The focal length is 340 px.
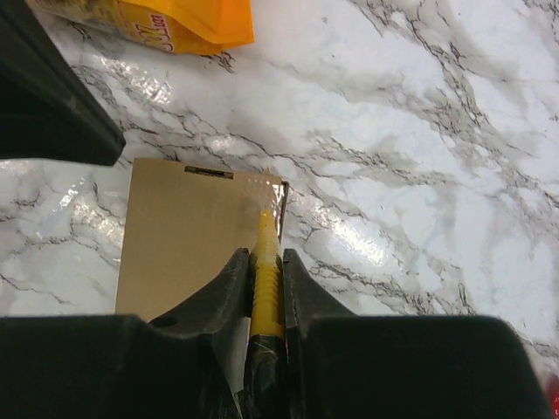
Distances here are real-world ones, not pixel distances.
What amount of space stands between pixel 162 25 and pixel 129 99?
6.8cm

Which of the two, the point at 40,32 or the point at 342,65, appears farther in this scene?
the point at 342,65

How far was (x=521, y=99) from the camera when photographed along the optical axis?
283 millimetres

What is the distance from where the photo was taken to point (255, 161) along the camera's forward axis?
10.48 inches

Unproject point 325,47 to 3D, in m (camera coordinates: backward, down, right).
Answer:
(-0.264, -0.127, 0.034)

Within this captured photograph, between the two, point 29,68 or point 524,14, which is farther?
point 524,14

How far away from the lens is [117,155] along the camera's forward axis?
0.143 metres

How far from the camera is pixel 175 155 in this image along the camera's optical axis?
26.0cm

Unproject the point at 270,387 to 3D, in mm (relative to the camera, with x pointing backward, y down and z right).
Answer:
(-80, 41, -3)

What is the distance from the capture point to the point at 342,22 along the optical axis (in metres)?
0.263

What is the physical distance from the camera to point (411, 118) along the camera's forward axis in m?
0.275

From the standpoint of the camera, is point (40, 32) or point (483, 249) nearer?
point (40, 32)

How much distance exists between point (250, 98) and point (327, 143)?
0.070 m

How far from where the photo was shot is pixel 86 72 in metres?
0.249

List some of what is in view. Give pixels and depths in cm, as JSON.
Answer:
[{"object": "yellow stick", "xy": [266, 229], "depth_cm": 16.1}]

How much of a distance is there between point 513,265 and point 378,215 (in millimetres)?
131

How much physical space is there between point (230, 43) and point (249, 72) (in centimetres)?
3.9

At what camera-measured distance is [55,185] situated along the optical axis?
0.832 ft
